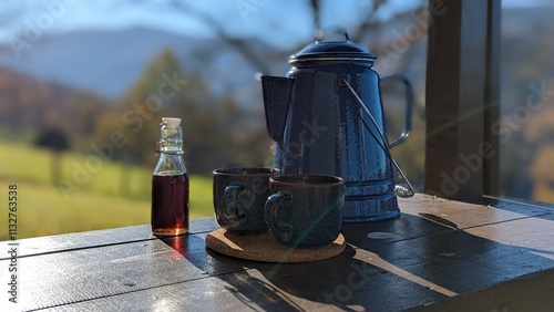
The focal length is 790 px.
Input: Find the difference in distance from the camera, the spot at <472, 19> versus the coffee pot spout at <276, 104>. In mm, please.
Output: 245 mm
Input: Which one is farther, camera-wise: the dark ceramic mug at <305, 209> or the metal wire handle at <386, 148>?
Output: The metal wire handle
Input: I'd like to know the distance between the metal wire handle at <386, 148> and the round wooden coaster at <268, 248>. In mm, please.
Output: 252 mm
Input: Which one is farther, camera-wise: the spot at <437, 176> or the glass bottle?
Output: The spot at <437, 176>
Input: Can you tell how far the round wooden coaster is from the camera in mm?
Output: 858 mm
Input: distance camera the blue enamel coffee pot
In mm, please.
Output: 1006 mm
